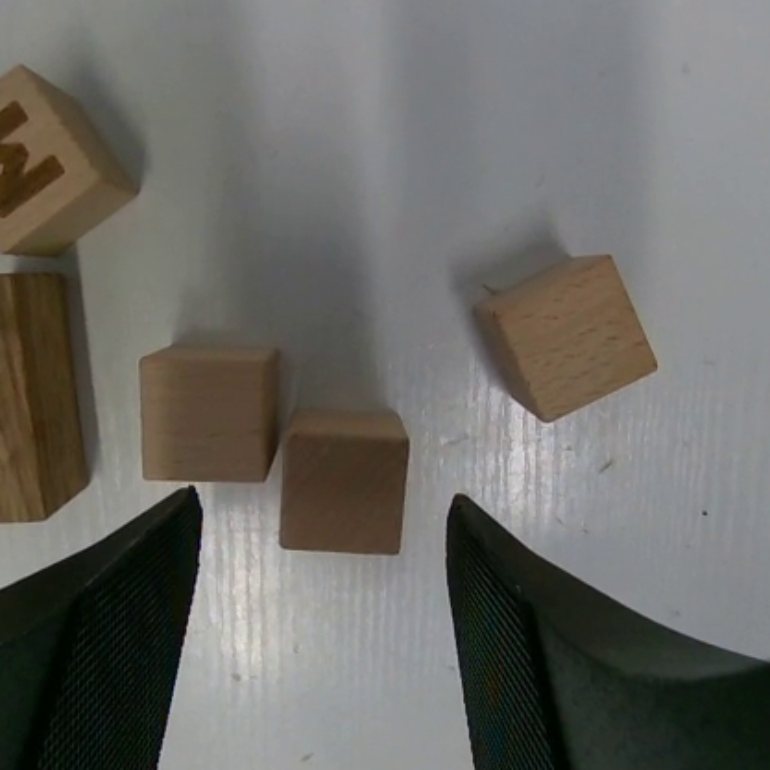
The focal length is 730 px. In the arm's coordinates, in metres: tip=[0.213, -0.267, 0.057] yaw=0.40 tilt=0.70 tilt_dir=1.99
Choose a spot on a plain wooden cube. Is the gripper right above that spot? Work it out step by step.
Plain wooden cube: pixel (344, 481)
Spot straight below the gripper: (325, 475)
Error right in the picture ≈ 0.004 m
Error up in the picture ≈ -0.002 m
Picture right, in the arm's axes = (cos(yaw), sin(yaw)) = (cos(0.40), sin(0.40)) = (0.921, 0.389)
Picture up, in the arm's axes = (-sin(yaw), cos(yaw)) = (-0.389, 0.921)
Move = error right · picture right + error up · picture up = 0.004 · (0.921, 0.389) + (-0.002) · (-0.389, 0.921) = (0.004, 0.000) m
Goal = tip + move = (0.213, -0.267) + (0.004, 0.000) = (0.217, -0.267) m
Length of the move = √(0.004² + 0.000²) = 0.004 m
Lined up (within 0.02 m)? 0.004 < 0.02, so yes
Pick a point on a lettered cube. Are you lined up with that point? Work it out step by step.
Lettered cube: pixel (30, 157)
Spot straight below the gripper: (325, 475)
Error right in the picture ≈ -0.066 m
Error up in the picture ≈ 0.072 m
Picture right, in the arm's axes = (cos(yaw), sin(yaw)) = (cos(0.40), sin(0.40)) = (0.921, 0.389)
Picture up, in the arm's axes = (-sin(yaw), cos(yaw)) = (-0.389, 0.921)
Move = error right · picture right + error up · picture up = -0.066 · (0.921, 0.389) + 0.072 · (-0.389, 0.921) = (-0.089, 0.041) m
Goal = tip + move = (0.213, -0.267) + (-0.089, 0.041) = (0.124, -0.226) m
Length of the move = √((-0.089)² + 0.041²) = 0.098 m
Lined up (within 0.02 m)? 0.098 ≥ 0.02, so no
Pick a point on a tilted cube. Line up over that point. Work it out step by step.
Tilted cube: pixel (567, 336)
Spot straight below the gripper: (325, 475)
Error right in the picture ≈ 0.055 m
Error up in the picture ≈ 0.033 m
Picture right, in the arm's axes = (cos(yaw), sin(yaw)) = (cos(0.40), sin(0.40)) = (0.921, 0.389)
Picture up, in the arm's axes = (-sin(yaw), cos(yaw)) = (-0.389, 0.921)
Move = error right · picture right + error up · picture up = 0.055 · (0.921, 0.389) + 0.033 · (-0.389, 0.921) = (0.038, 0.052) m
Goal = tip + move = (0.213, -0.267) + (0.038, 0.052) = (0.251, -0.215) m
Length of the move = √(0.038² + 0.052²) = 0.064 m
Lined up already (within 0.02 m)? 0.064 ≥ 0.02, so no
